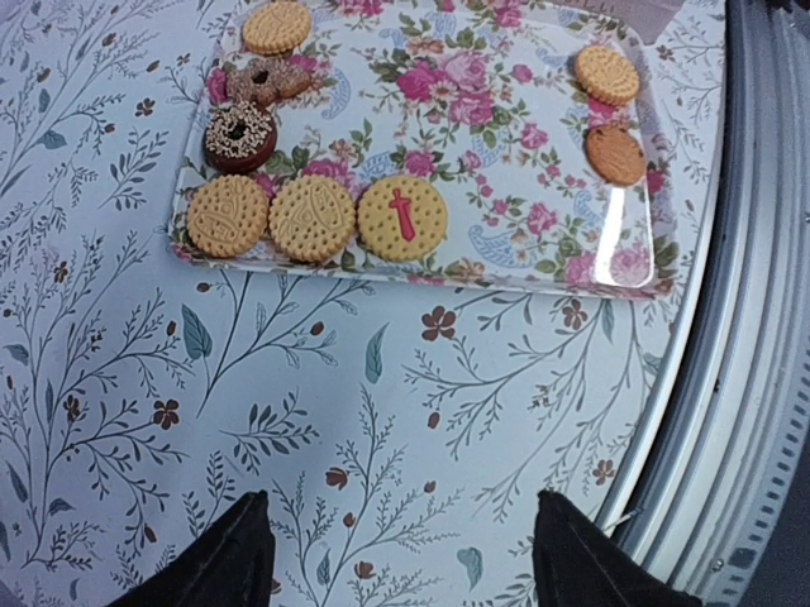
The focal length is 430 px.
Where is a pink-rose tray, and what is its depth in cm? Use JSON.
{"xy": [506, 152], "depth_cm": 24.0}
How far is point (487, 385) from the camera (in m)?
0.223
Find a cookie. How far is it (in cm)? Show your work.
Pixel: (313, 218)
Opposite edges: (268, 219), (355, 219)
Size in the image = 355 - 268 = 87 px
Real size: about 4.7 cm
Depth = focal length * real size / size in the image = 430 * 4.7 / 87 = 23.2 cm
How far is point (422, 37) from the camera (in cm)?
25.3
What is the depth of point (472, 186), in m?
0.236
